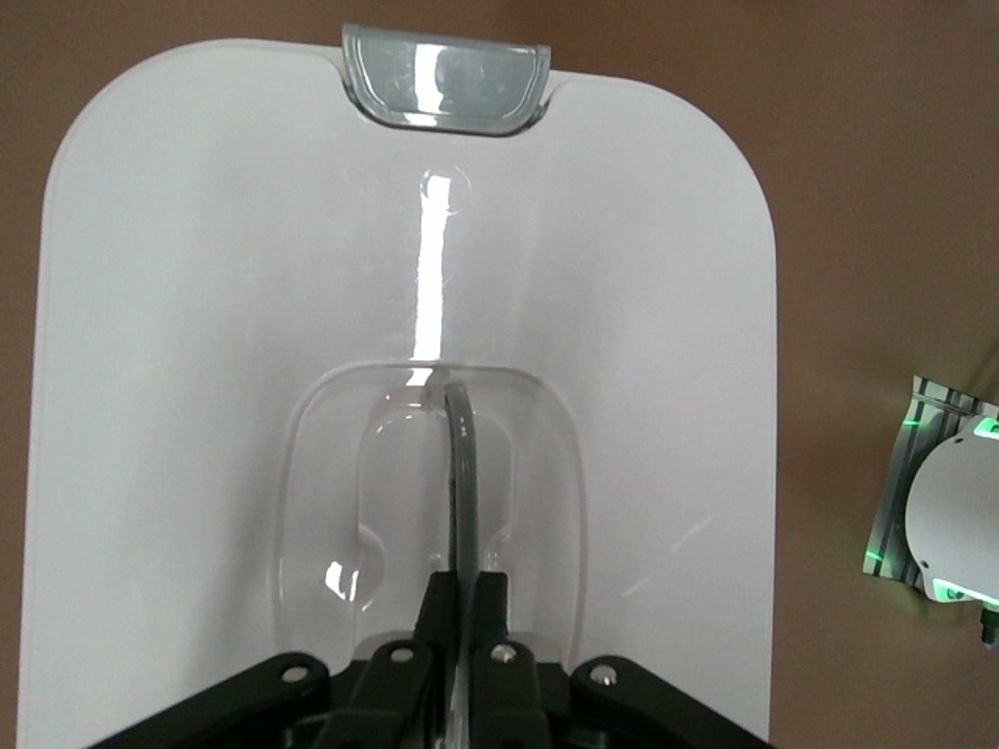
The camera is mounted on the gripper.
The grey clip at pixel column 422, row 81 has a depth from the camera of 18.4 centimetres.
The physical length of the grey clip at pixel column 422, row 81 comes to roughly 6.0 centimetres.
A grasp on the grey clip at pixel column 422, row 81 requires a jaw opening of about 2.7 centimetres.
